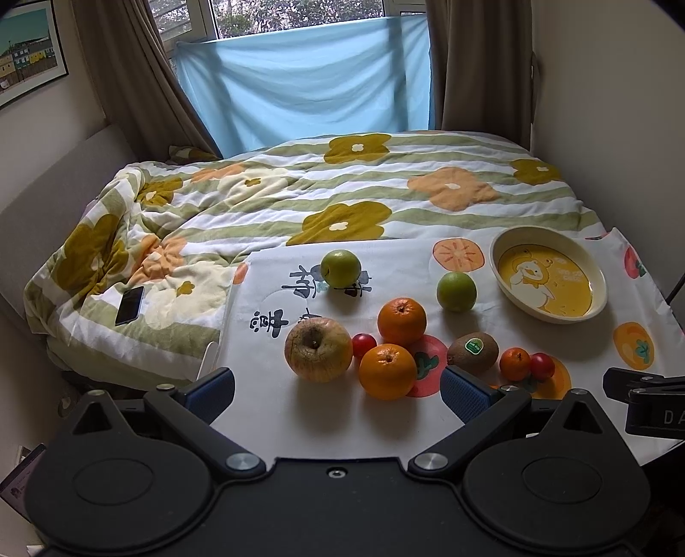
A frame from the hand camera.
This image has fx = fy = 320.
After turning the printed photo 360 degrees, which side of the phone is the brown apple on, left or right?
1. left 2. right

2

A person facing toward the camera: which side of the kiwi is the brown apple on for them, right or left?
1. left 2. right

2

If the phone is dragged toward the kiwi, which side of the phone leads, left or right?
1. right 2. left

1

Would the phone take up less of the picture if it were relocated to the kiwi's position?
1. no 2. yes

1

